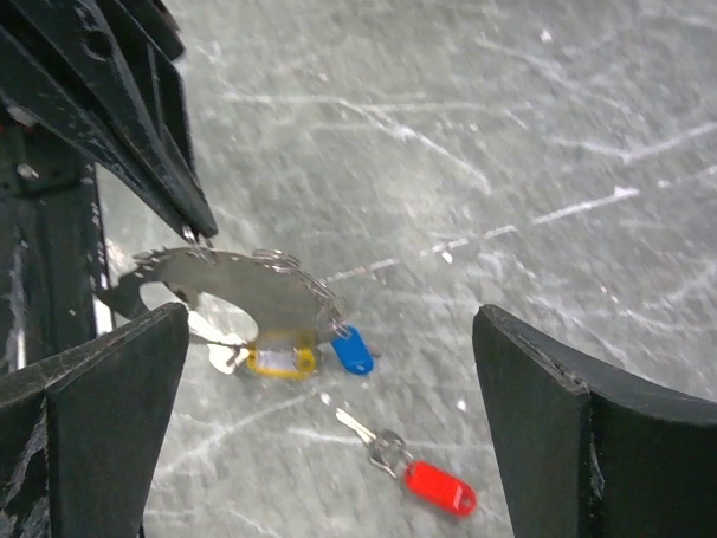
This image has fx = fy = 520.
how far in front of the tool tip is the blue tag, along the approach
Report lengths in cm.
=> 9.6 cm
how far in front of the tool tip is the red-headed key seen at (430, 481), along the approach
Report lengths in cm.
=> 1.8 cm
Relative to the gripper, how far over to the left or right is the blue tag? Report lengths in cm.
=> right by 1.0 cm
How far is the red-headed key seen at (430, 481) displaced sideways from the gripper fingers? Report lengths in cm.
=> right by 5.8 cm
